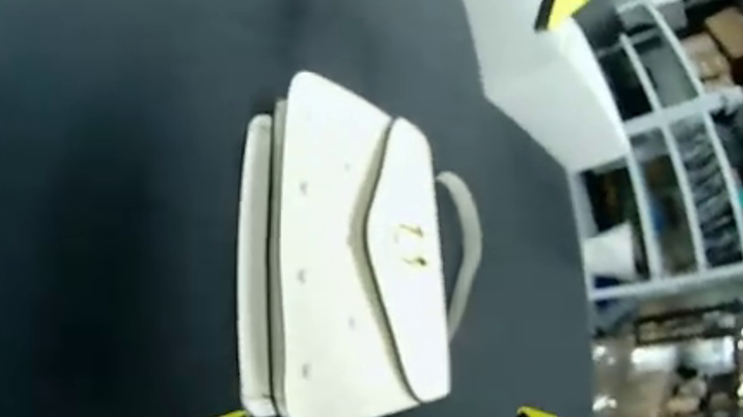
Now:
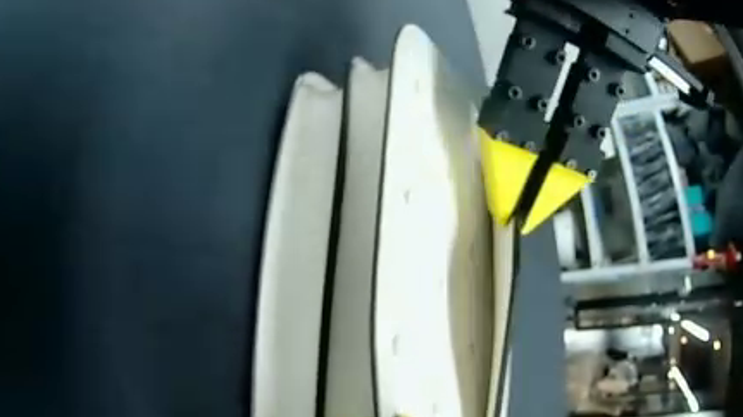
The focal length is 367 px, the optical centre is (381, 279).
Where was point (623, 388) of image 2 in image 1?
[692, 407]
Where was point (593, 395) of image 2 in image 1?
[662, 415]
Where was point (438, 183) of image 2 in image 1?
[352, 173]
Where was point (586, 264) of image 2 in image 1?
[646, 276]
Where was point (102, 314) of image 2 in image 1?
[149, 251]
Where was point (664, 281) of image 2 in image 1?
[726, 290]
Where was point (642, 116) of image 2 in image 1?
[691, 119]
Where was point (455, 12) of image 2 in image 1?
[450, 39]
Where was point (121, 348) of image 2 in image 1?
[157, 270]
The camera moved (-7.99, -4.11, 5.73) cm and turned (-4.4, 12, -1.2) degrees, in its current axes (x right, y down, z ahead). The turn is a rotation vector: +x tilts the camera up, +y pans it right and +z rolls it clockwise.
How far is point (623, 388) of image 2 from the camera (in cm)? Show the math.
Match in image 1: (692, 407)
Lens distortion: too large to triangulate
Estimated depth ~ 306.5 cm
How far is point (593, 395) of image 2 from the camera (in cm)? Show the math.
Match in image 1: (662, 415)
Lens distortion: too large to triangulate
Estimated depth ~ 326.4 cm
